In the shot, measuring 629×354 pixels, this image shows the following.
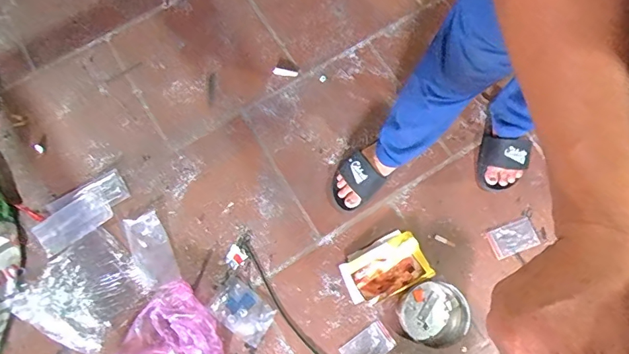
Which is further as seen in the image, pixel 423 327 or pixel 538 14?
pixel 423 327

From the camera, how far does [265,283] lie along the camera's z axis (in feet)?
3.517

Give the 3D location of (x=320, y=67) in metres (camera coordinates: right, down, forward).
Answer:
(0.017, -0.300, 1.219)

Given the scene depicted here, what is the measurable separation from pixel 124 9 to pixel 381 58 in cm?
72.0

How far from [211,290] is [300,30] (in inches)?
28.75

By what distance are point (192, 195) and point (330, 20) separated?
61.3cm

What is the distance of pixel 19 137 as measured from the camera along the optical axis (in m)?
1.144

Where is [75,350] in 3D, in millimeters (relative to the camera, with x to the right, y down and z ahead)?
(-546, 396, 1023)

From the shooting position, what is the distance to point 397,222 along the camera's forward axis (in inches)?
43.36

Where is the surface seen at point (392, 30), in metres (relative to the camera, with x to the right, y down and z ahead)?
(0.215, -0.408, 1.242)

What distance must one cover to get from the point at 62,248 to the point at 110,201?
0.504 feet

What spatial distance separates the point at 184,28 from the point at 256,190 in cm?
51.3

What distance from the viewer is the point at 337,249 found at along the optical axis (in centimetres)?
109.5

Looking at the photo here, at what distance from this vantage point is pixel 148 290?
3.475 ft

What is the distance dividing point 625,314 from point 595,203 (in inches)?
2.38

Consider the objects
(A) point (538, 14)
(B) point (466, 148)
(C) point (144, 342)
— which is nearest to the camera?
(A) point (538, 14)

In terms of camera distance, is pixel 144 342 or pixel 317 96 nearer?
pixel 144 342

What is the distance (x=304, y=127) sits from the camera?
1.168 meters

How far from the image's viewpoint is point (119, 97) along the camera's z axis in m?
1.180

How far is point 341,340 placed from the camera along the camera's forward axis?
104.1 centimetres

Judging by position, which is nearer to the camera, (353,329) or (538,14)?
(538,14)

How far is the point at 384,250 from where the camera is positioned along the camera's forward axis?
3.535 ft

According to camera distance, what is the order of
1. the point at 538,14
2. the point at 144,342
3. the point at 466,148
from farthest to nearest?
the point at 466,148 > the point at 144,342 > the point at 538,14
